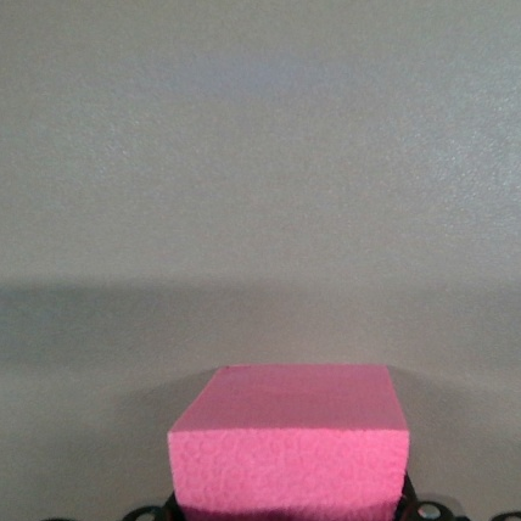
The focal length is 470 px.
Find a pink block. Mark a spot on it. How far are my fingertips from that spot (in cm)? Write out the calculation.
Where the fingertips would meet: at (300, 465), depth ≈ 16.4 cm
Pink block: at (289, 453), depth ≈ 11.6 cm
Forward = object depth − fingertip depth = 11.6 − 16.4 = -4.8 cm
Right of the fingertips ≈ 0.0 cm
Down from the fingertips ≈ -2.1 cm
Total distance = √(forward² + right² + down²) = √((-4.8)² + 0.0² + (-2.1)²) = 5.2 cm
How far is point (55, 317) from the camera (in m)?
0.167
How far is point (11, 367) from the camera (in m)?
0.169
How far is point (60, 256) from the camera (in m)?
0.164
